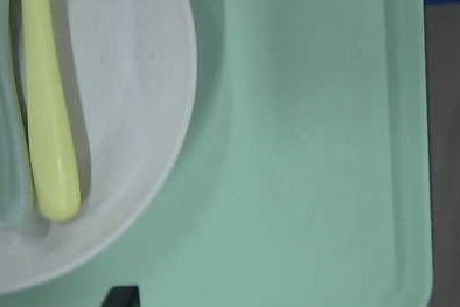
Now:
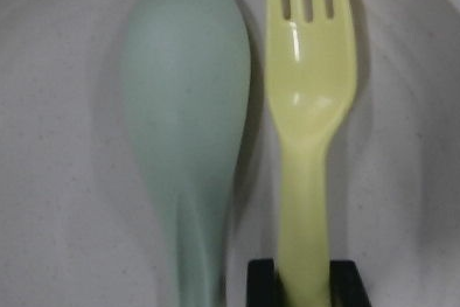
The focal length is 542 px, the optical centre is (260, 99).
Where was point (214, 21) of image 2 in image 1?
out of view
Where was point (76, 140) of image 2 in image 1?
out of view
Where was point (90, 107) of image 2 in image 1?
out of view
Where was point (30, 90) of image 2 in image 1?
out of view
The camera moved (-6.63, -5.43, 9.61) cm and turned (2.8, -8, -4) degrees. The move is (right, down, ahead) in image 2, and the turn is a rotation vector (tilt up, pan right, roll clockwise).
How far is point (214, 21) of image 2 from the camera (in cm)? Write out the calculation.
In image 1: out of view, so can't triangulate
Depth ≈ 14.9 cm
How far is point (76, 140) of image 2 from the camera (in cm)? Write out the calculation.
In image 1: out of view, so can't triangulate
Depth ≈ 16.3 cm
